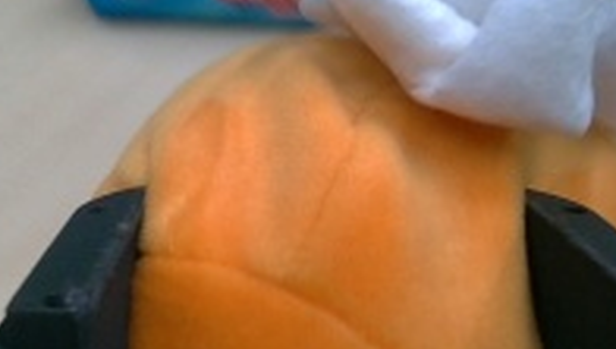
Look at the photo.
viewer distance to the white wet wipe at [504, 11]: 9 centimetres
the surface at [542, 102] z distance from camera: 9 centimetres
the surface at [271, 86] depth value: 9 centimetres
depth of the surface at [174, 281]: 8 centimetres
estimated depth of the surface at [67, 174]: 25 centimetres
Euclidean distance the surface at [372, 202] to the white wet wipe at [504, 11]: 3 centimetres
